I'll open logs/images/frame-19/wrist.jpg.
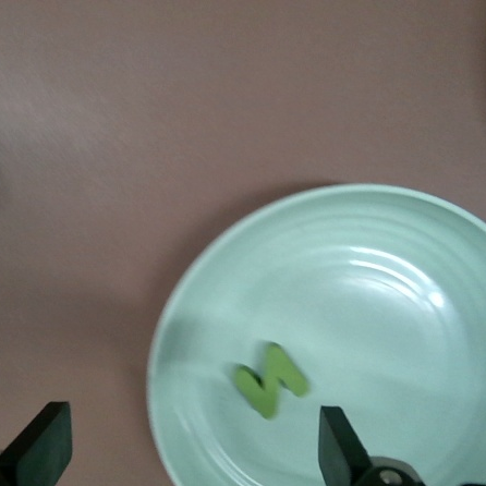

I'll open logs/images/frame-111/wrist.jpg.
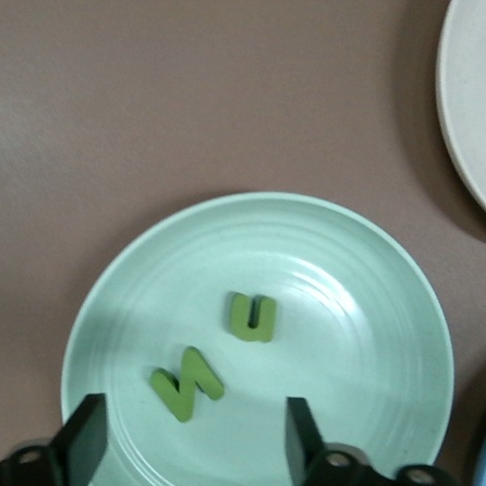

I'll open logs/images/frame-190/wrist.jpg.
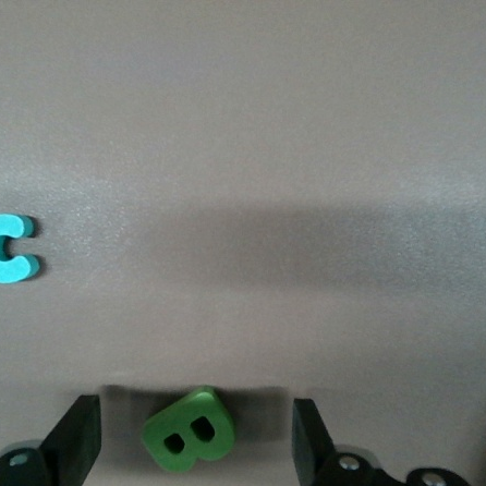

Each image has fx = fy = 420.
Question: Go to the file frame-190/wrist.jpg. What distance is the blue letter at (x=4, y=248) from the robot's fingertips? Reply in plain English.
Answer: Measured at the fingertips, my distance to the blue letter at (x=4, y=248) is 9.8 cm.

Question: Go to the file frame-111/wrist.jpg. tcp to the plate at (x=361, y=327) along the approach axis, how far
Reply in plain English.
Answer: Measured along the approach axis, the fingertips are short of the plate at (x=361, y=327) by 7.0 cm.

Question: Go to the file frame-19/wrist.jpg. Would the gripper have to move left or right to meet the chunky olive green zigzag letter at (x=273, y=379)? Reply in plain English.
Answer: To line up with the chunky olive green zigzag letter at (x=273, y=379), the gripper must shift right.

